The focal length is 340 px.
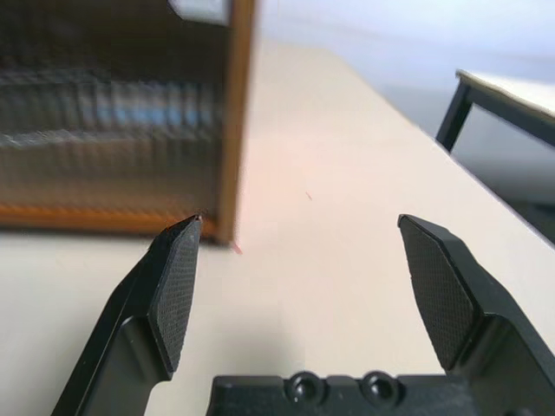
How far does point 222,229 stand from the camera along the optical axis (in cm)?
21.6

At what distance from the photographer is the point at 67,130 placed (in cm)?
17.9

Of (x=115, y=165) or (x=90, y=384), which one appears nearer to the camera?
(x=90, y=384)

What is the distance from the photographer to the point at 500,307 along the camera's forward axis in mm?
67

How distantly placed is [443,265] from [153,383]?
7.3 cm

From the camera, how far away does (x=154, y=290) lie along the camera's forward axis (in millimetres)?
71

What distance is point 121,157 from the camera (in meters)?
0.190

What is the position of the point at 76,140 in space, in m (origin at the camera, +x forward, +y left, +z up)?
(0.182, 0.105, 0.036)

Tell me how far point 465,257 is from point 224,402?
6.2cm

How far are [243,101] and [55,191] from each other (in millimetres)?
124

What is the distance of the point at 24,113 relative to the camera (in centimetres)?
17.2

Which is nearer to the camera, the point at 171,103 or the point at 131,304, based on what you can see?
the point at 131,304

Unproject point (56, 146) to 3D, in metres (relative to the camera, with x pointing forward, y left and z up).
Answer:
(0.183, 0.117, 0.033)

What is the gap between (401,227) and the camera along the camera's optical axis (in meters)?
0.111

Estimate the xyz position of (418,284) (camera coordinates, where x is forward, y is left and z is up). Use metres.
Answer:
(0.098, -0.042, -0.022)

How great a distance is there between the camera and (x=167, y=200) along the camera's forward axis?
209 mm

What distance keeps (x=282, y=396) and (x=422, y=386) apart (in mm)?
26

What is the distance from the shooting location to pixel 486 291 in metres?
0.071

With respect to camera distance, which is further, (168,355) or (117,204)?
(117,204)

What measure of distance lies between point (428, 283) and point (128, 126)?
161mm
